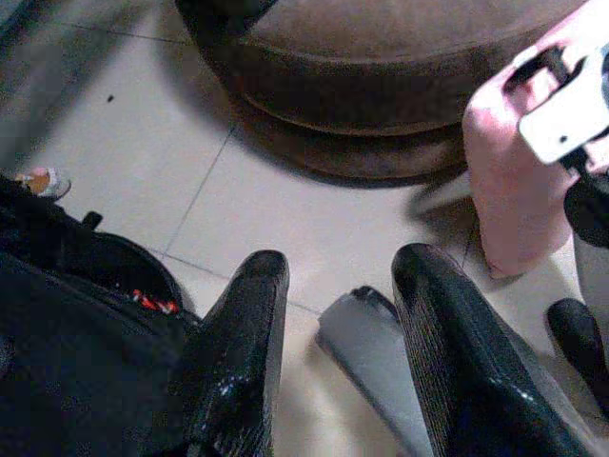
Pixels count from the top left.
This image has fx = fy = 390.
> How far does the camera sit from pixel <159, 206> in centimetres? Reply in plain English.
The camera is 84.1 cm from pixel <159, 206>.
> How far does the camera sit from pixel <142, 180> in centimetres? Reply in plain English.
The camera is 87.5 cm from pixel <142, 180>.
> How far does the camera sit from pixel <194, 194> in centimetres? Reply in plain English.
The camera is 83.9 cm from pixel <194, 194>.
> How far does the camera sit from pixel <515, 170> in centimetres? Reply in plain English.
The camera is 44.1 cm from pixel <515, 170>.
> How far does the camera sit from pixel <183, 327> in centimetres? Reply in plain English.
The camera is 56.4 cm from pixel <183, 327>.
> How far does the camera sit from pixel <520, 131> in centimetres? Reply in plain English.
The camera is 32.4 cm from pixel <520, 131>.
